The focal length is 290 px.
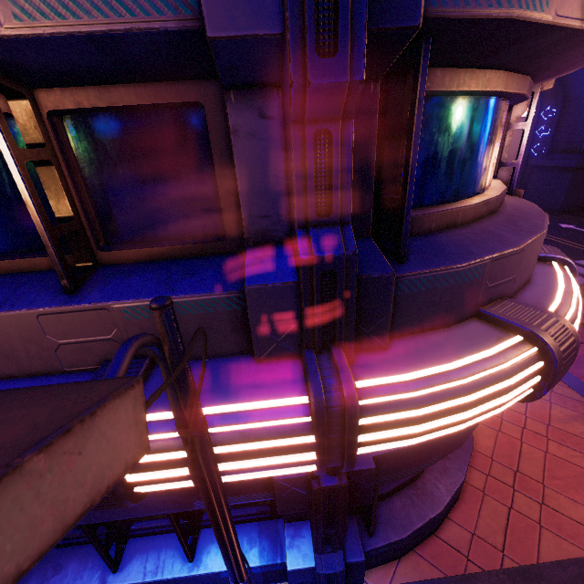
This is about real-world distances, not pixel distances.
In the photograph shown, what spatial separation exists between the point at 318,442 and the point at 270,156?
2.22m

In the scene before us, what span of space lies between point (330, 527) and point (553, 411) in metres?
7.18

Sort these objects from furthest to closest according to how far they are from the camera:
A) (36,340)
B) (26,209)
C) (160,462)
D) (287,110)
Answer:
(26,209) → (36,340) → (160,462) → (287,110)

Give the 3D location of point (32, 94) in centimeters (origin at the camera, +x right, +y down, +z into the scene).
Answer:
(-191, -146, 215)

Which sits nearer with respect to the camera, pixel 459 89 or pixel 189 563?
pixel 459 89

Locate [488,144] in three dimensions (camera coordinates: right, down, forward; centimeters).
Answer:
(226, -169, 335)

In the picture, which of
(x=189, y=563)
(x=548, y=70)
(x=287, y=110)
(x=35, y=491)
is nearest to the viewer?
(x=35, y=491)

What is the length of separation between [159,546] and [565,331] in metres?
6.31

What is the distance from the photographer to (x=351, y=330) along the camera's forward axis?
2.34 metres

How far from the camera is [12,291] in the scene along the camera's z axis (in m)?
2.52

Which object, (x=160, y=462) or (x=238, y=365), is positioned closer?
(x=160, y=462)

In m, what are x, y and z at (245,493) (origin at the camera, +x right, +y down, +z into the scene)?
(-0.58, 2.51, 3.65)

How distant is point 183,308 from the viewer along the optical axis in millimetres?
2453

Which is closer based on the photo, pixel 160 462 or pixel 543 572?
pixel 160 462

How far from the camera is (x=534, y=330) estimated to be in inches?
103

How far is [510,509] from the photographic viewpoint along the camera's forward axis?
218 inches

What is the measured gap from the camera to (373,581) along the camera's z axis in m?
4.74

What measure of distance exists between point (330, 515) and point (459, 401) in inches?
95.4

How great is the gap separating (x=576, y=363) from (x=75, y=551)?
1293 cm

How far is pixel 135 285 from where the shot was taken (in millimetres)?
2523

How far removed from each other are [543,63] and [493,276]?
2012 millimetres

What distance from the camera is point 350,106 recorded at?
174 cm

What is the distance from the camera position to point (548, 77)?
11.1 ft
